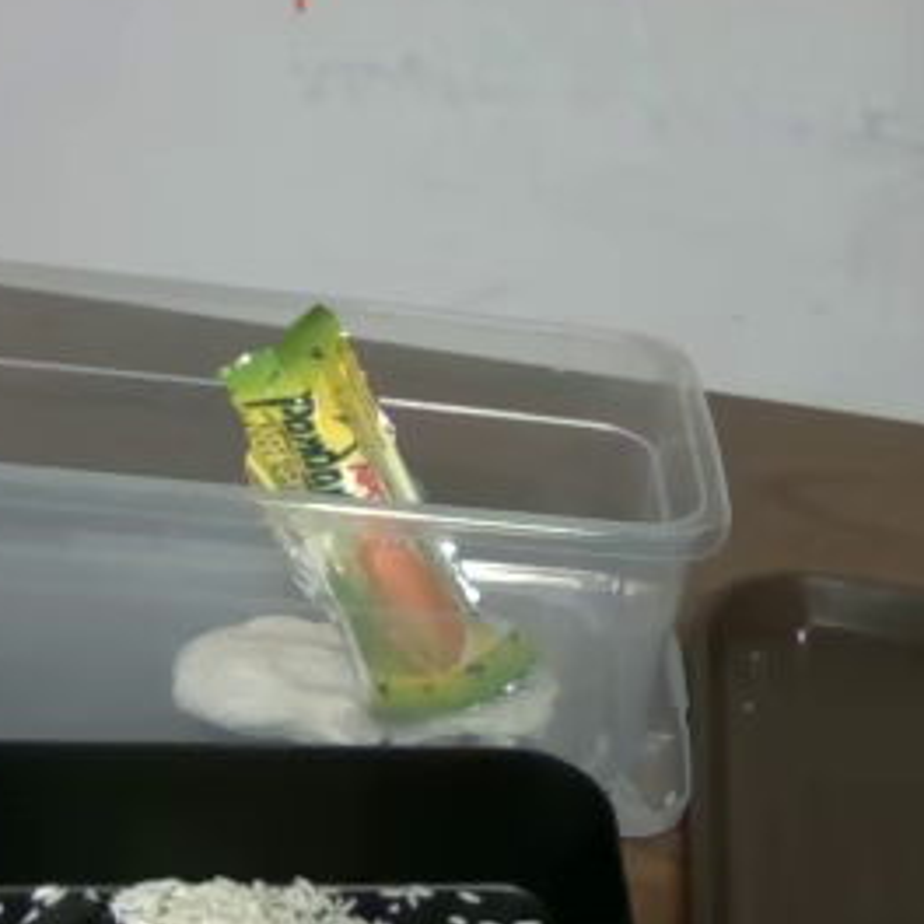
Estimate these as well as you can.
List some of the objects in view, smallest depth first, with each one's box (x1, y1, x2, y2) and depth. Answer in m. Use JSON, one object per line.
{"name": "white cloth", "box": [172, 616, 560, 746], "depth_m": 0.318}
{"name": "green snack packet", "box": [220, 304, 539, 718], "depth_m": 0.322}

